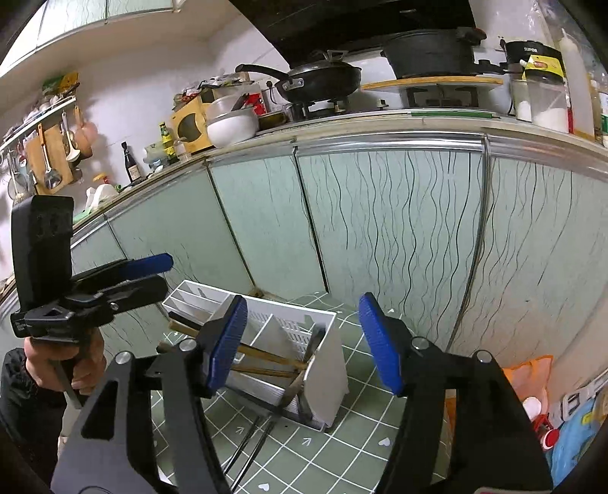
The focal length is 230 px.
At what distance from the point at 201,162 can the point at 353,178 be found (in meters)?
0.623

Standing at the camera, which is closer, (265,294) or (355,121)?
(355,121)

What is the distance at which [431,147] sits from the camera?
1.190 feet

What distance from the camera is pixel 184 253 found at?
0.833 m

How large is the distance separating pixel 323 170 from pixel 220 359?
52.4 cm

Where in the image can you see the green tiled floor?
(342, 448)

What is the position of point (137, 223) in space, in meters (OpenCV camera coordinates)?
(-0.568, -0.068, 0.662)

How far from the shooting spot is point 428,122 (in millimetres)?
342

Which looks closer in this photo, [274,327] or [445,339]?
[274,327]

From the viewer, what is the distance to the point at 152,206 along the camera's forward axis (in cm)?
69.8

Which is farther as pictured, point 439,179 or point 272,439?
point 439,179

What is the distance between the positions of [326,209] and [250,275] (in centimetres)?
64.0

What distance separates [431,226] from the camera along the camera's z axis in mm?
449

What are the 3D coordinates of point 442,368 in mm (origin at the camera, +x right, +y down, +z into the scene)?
(50, 44, 63)

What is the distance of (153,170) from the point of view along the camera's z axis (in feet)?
3.521

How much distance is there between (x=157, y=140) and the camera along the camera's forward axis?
3.567 ft

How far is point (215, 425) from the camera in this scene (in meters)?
0.274

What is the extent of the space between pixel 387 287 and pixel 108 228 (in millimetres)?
898
